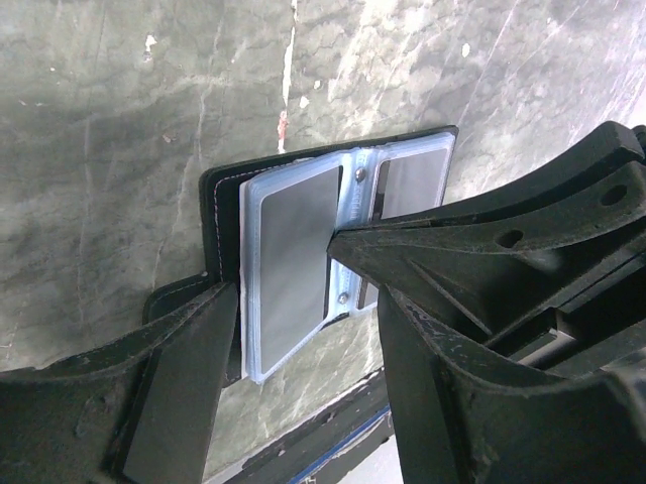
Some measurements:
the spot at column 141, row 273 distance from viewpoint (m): 0.13
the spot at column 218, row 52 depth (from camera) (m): 0.12
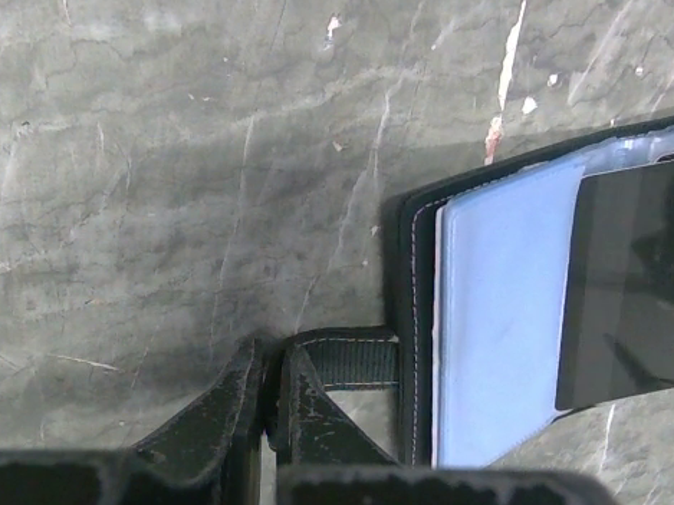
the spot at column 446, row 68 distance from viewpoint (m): 0.14
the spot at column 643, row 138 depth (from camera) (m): 0.16
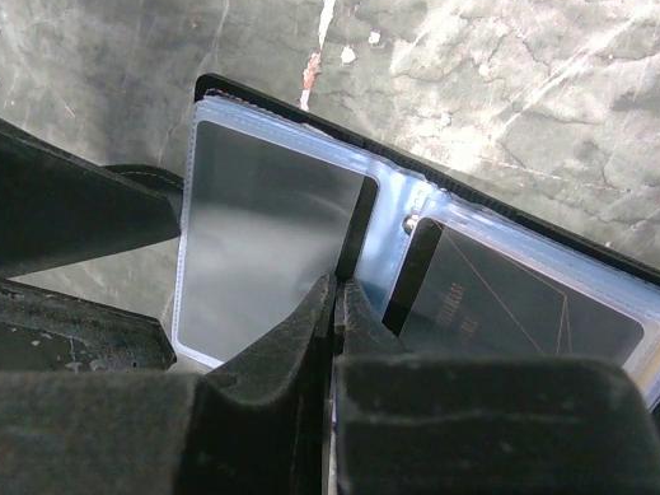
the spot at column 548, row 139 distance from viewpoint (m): 0.11
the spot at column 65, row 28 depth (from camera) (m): 0.18
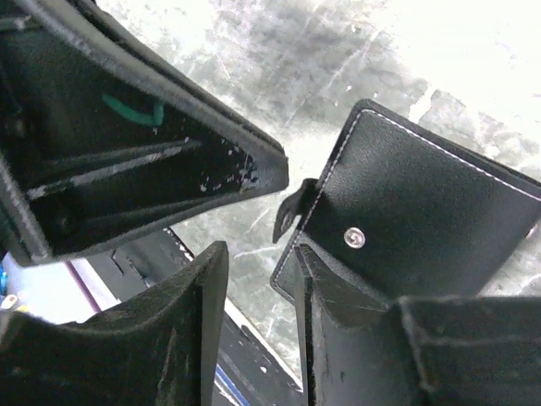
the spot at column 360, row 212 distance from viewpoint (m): 0.15
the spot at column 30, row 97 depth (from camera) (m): 0.09
